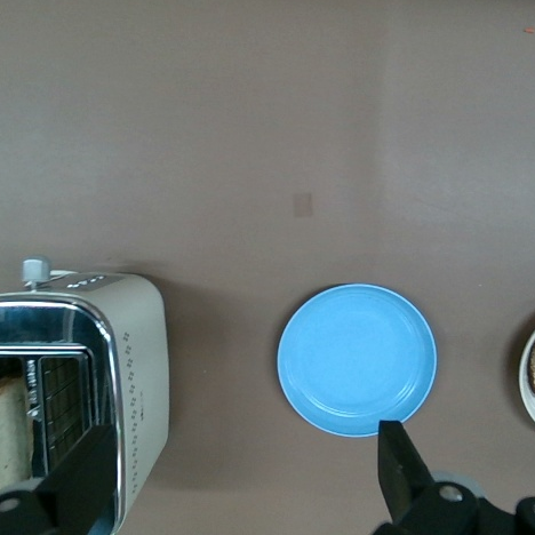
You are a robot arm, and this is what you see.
If the robot picked up the blue plate @ 357,357, it would carry it to the toaster by moving it to the left in the frame.
toward the toaster, the camera-relative depth direction for the blue plate @ 357,357: closer
